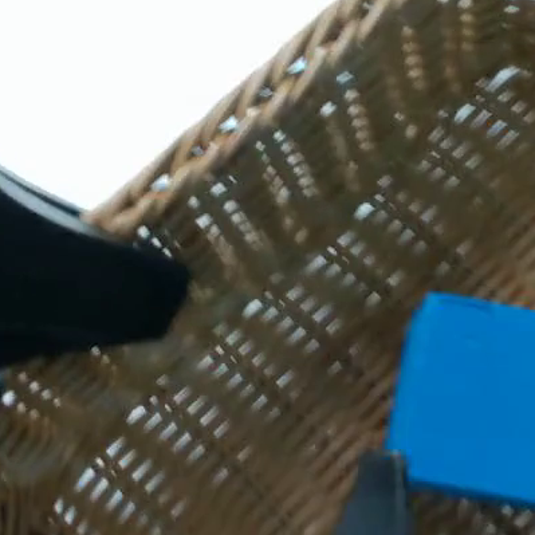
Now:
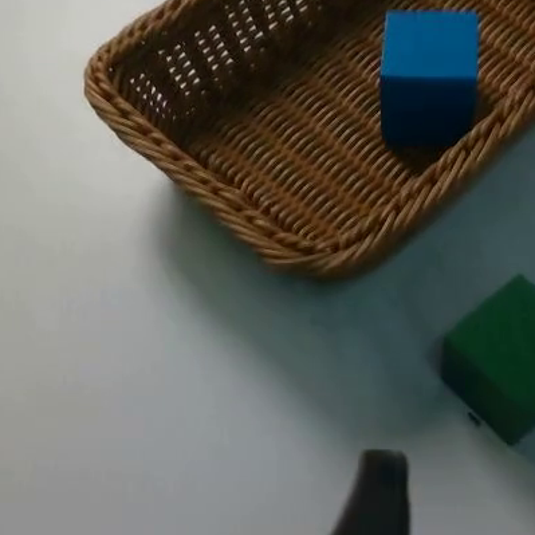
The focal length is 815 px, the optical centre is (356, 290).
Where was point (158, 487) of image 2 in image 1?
out of view
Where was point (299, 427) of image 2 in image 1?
out of view
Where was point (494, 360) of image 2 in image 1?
out of view
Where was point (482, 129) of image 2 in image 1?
hidden
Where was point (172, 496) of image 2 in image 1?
out of view
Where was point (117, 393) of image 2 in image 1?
out of view
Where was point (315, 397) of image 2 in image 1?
out of view
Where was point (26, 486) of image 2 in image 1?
out of view
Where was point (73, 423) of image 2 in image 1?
out of view
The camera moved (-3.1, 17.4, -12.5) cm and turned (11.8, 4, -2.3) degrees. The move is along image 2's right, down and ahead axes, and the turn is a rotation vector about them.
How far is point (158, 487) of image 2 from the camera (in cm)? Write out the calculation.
Match in image 1: out of view, so can't triangulate
Estimated depth: about 38.6 cm
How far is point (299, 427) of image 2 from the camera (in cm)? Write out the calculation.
Match in image 1: out of view, so can't triangulate
Estimated depth: about 39.8 cm
